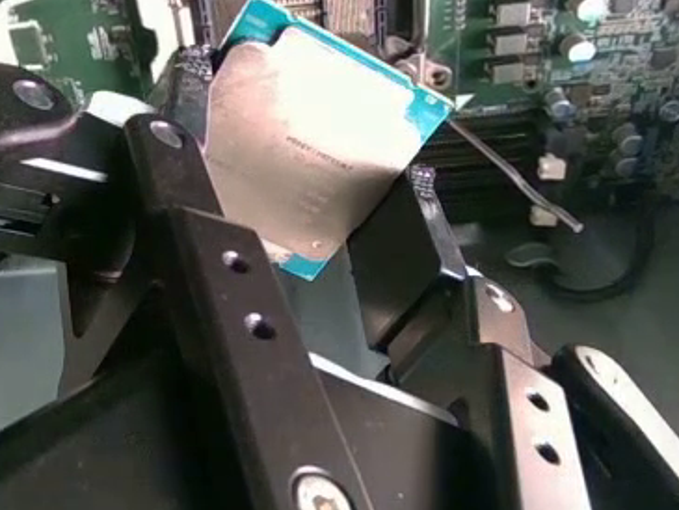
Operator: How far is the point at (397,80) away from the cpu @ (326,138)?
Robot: 1.8 centimeters
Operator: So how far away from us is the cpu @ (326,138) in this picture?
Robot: 14.5 centimeters
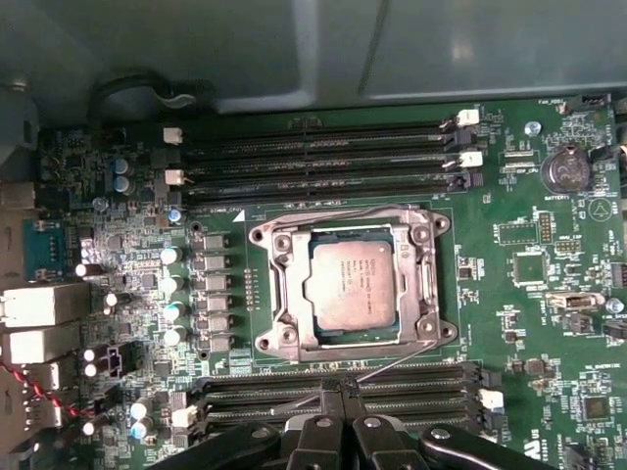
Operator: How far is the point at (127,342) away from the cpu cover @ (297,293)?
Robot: 9.1 centimeters
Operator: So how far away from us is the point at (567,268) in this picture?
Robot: 20.0 centimeters
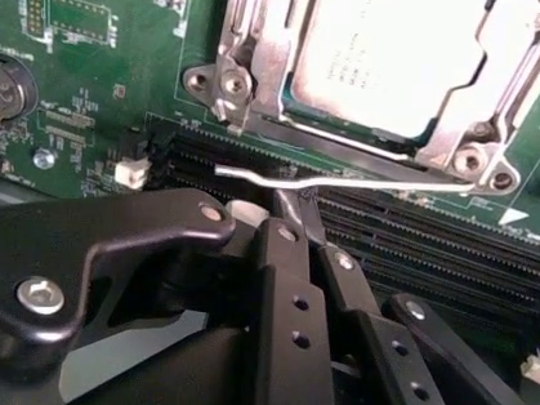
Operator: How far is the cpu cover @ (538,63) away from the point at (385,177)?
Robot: 5.0 centimeters
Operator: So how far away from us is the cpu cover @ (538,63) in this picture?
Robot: 12.9 centimeters
